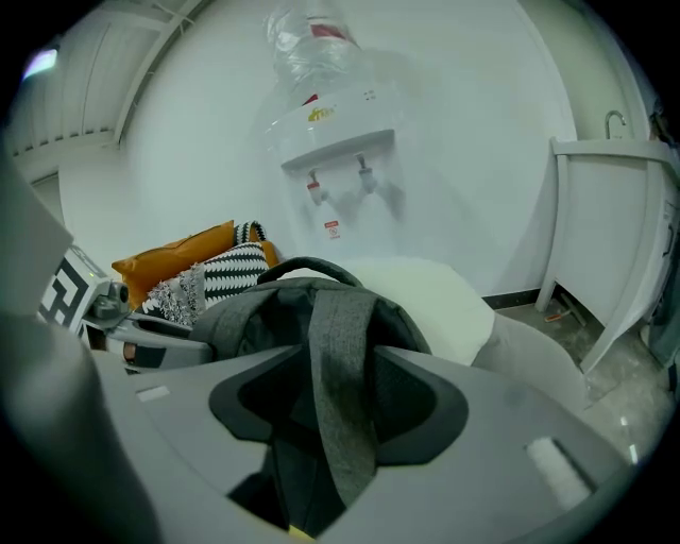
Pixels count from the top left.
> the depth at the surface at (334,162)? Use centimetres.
Around 28.9 cm.
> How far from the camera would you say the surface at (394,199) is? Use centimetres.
Roughly 30.5 cm from the viewpoint.
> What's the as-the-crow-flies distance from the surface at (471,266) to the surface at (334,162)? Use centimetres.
Approximately 68.8 cm.
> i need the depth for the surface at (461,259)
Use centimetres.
About 58.8 cm.
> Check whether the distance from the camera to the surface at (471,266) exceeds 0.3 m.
Yes.
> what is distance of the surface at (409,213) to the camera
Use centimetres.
Around 30.9 cm.
